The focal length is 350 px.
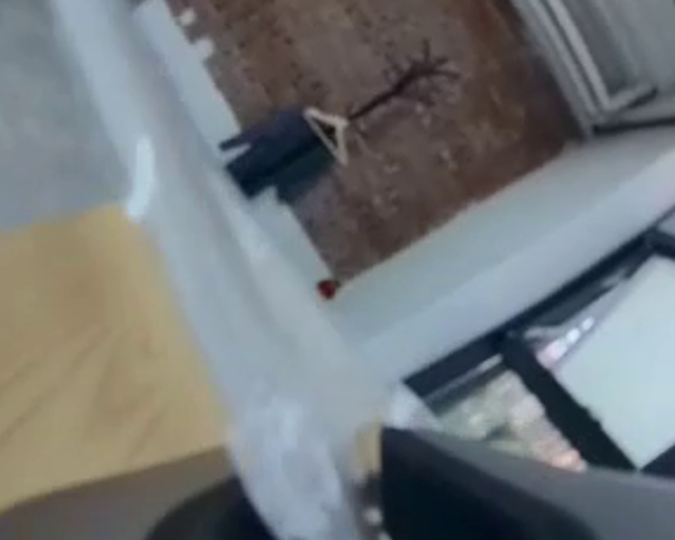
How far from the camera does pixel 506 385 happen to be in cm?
139.5

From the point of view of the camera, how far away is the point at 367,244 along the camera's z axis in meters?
2.530

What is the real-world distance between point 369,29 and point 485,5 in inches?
34.82

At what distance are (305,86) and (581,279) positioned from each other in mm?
2074

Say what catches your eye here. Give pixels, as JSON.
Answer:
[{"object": "plastic bag", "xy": [201, 274]}]

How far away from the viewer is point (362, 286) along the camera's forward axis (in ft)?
7.535

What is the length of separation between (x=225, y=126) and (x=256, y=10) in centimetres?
87.6

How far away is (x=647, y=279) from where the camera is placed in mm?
1234

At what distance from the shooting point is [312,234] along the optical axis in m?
2.534

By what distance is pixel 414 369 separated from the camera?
1513 millimetres

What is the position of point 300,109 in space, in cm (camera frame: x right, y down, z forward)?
(-22.9, -97.3, 202.8)

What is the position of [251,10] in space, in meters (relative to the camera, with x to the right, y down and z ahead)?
(-0.637, -1.850, 2.155)

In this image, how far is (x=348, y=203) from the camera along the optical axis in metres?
2.468

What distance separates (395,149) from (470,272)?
4.046ft

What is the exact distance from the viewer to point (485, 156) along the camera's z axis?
233.3 centimetres

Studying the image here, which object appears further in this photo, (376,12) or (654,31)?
(376,12)

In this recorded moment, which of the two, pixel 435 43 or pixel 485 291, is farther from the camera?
pixel 435 43

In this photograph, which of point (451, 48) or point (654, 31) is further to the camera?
point (451, 48)
